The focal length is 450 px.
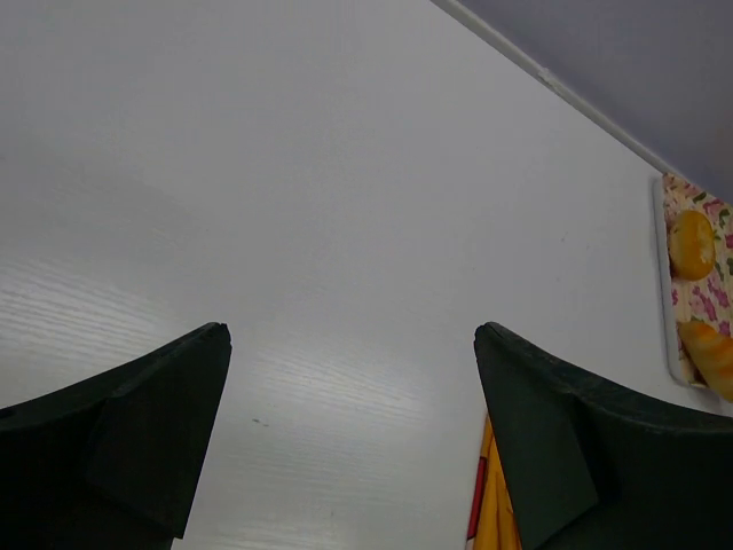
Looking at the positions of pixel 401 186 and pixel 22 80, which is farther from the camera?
pixel 401 186

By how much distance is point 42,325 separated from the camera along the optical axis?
0.864ft

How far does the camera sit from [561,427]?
8.6 centimetres

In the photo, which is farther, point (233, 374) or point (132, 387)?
point (233, 374)

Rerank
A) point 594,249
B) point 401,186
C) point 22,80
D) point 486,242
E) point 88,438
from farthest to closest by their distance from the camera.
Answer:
point 594,249
point 486,242
point 401,186
point 22,80
point 88,438

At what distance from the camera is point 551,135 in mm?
538

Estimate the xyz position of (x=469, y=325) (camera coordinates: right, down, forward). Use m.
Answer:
(0.093, 0.042, 0.419)

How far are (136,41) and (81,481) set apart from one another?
345 millimetres

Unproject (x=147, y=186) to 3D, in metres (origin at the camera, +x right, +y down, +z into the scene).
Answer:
(-0.153, -0.065, 0.306)

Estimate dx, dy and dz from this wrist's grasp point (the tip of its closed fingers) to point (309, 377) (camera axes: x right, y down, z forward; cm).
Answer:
(-3.9, 5.6, 18.7)

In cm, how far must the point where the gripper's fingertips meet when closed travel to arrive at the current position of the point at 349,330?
21.2

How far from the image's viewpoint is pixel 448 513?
37.1 centimetres

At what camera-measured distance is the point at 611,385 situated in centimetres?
9.1

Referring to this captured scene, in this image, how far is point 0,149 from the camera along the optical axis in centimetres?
27.0

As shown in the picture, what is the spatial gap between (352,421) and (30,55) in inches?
13.07

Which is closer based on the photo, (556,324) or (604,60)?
(556,324)

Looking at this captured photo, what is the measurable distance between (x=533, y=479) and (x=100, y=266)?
0.28 metres

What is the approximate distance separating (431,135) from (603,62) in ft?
0.93

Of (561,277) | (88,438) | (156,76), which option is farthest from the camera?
(561,277)

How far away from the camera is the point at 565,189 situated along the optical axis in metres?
0.53

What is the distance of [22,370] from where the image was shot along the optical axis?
0.836 ft

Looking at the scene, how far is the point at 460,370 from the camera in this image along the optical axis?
405mm

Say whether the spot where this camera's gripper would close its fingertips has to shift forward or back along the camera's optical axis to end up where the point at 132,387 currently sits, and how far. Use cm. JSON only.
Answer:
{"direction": "back", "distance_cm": 6.0}

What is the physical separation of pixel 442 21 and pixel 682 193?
43.9 cm

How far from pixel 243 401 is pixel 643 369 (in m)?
0.48

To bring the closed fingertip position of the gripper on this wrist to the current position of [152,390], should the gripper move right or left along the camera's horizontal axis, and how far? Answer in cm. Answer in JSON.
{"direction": "left", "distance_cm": 4.2}

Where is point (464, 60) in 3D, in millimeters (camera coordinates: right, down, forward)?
(104, -242, 488)
